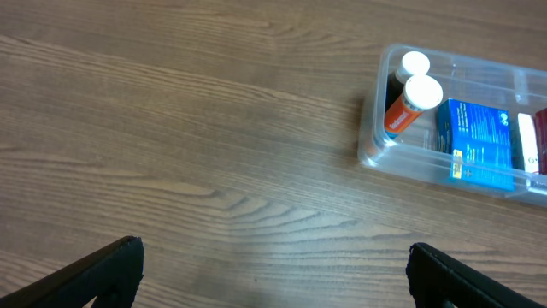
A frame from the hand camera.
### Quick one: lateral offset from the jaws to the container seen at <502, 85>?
right by 0.278 meters

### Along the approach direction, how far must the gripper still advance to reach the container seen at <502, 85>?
0.269 meters

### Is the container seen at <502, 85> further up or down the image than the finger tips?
up

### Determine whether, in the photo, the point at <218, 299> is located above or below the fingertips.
below

